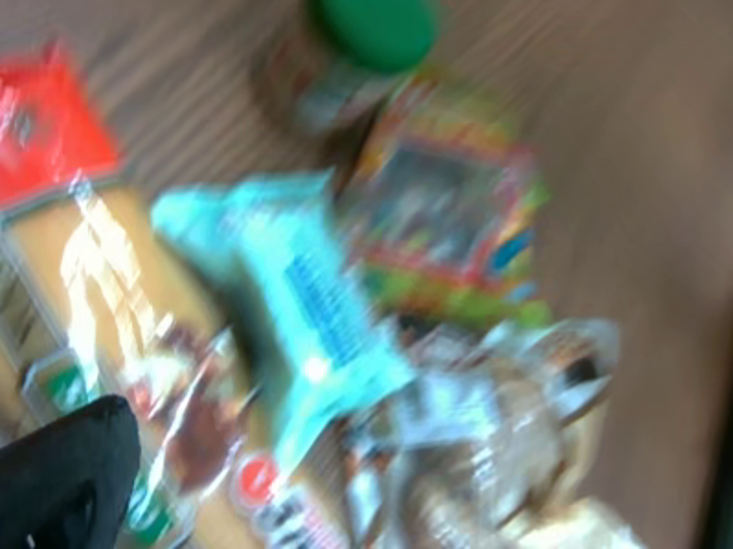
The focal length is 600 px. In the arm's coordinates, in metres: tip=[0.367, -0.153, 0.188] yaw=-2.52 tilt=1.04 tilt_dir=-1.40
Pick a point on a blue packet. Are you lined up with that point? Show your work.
Blue packet: at (250, 230)
Going straight down, the gripper lands at: (149, 465)
Error right in the picture ≈ 0.014 m
Error up in the picture ≈ 0.093 m
Picture right, in the arm's axes = (cos(yaw), sin(yaw)) = (cos(-2.52), sin(-2.52)) = (-0.813, -0.582)
Picture up, in the arm's axes = (-sin(yaw), cos(yaw)) = (0.582, -0.813)
Move = error right * picture right + error up * picture up = 0.014 * (-0.813, -0.582) + 0.093 * (0.582, -0.813) = (0.043, -0.084) m
Goal = tip + move = (0.367, -0.153) + (0.043, -0.084) = (0.410, -0.237) m
Length of the move = sqrt(0.043^2 + (-0.084)^2) = 0.094 m
Lined up (within 0.02 m)? 0.094 >= 0.02, so no
